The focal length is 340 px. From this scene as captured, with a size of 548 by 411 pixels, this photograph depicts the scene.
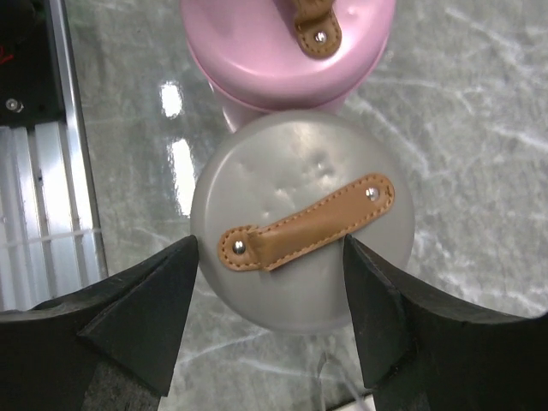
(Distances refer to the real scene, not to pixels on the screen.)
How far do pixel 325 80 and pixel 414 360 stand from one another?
12.5 centimetres

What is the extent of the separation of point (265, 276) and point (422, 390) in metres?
0.086

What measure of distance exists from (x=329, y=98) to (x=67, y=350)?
0.148 m

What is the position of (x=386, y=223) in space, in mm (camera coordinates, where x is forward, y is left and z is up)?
(150, -48, -9)

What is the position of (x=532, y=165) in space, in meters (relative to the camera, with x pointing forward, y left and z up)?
(0.323, -0.244, 0.037)

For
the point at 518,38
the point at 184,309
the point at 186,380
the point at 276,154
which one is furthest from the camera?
the point at 518,38

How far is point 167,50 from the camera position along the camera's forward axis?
1.047ft

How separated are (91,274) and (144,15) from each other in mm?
249

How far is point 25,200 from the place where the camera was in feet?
1.004

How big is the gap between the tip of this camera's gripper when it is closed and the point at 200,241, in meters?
0.030

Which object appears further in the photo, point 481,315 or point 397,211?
point 397,211

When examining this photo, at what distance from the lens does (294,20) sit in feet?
0.493

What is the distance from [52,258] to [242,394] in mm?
213

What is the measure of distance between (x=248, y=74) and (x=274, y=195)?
5.8 cm

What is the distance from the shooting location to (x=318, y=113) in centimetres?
15.7

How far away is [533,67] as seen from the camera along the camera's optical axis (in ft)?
1.077

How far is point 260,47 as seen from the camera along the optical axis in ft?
0.503

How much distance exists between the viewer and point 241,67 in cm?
15.4

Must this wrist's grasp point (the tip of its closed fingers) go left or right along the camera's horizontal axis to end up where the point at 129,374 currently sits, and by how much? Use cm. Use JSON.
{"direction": "left", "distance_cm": 3.3}

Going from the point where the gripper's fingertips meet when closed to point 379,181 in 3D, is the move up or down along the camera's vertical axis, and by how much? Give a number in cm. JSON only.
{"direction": "up", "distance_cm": 2.9}

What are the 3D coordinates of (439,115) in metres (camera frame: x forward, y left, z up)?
(0.323, -0.154, 0.086)

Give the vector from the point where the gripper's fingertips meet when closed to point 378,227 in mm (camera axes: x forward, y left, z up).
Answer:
(0, -49, 8)

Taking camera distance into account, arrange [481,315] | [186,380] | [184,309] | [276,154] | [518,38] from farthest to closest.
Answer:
[518,38] → [186,380] → [276,154] → [184,309] → [481,315]

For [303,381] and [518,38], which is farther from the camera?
[518,38]

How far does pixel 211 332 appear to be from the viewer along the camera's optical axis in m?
0.306

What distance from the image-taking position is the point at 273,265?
138 millimetres

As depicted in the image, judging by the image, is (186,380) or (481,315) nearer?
(481,315)
